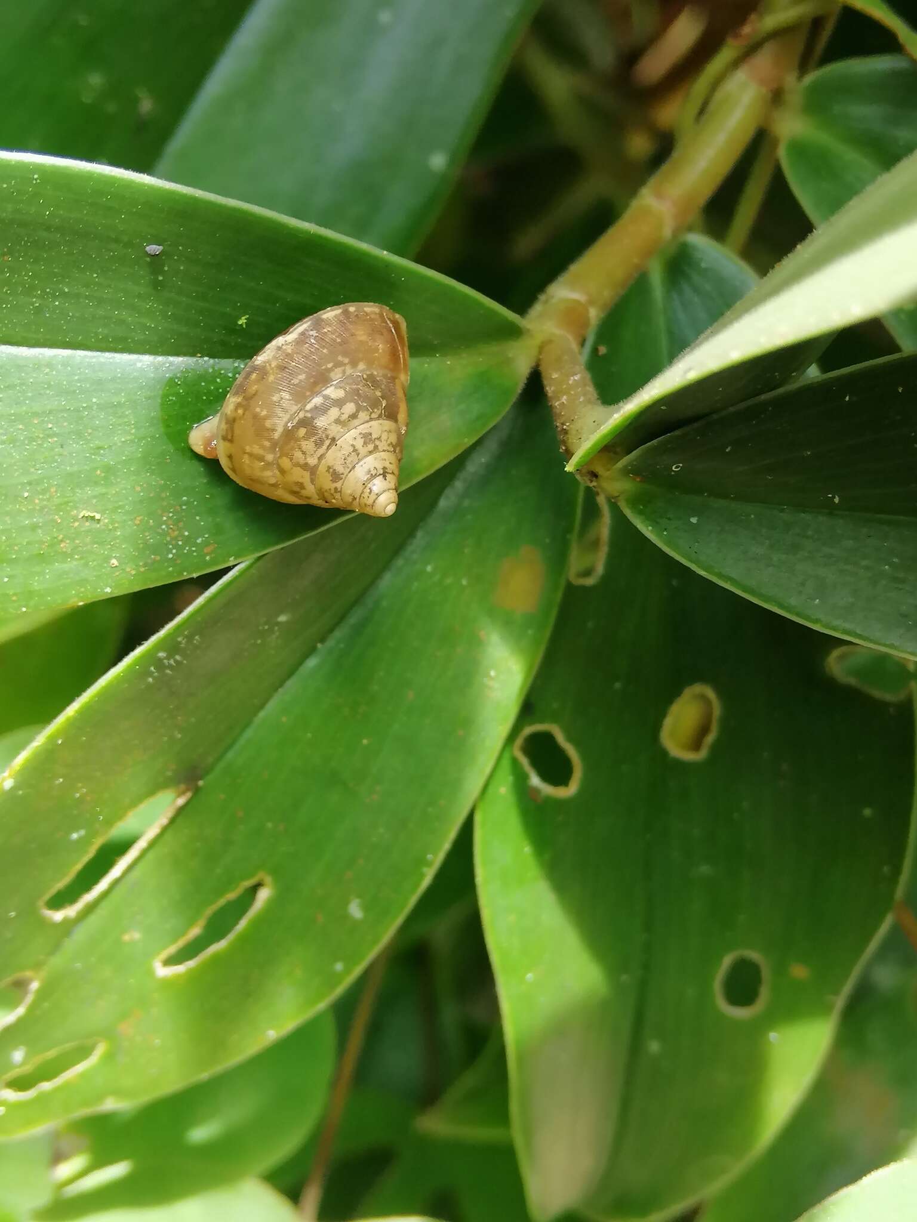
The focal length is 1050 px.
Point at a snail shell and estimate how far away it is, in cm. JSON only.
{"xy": [318, 412], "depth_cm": 9.6}
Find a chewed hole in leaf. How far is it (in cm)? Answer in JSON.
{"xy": [114, 854], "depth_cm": 11.8}
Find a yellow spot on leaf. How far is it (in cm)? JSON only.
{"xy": [691, 722], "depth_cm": 11.1}
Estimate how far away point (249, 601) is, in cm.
10.0
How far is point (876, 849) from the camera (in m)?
0.11
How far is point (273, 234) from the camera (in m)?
0.09
